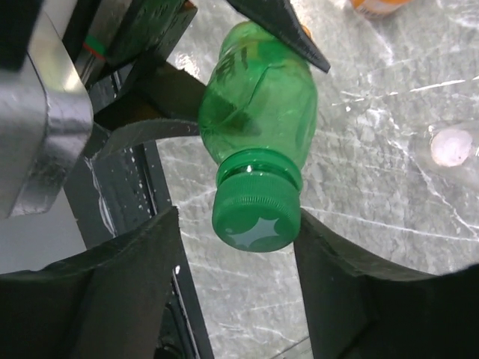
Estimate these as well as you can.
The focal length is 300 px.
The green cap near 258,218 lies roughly 0.057 meters from the fingertips.
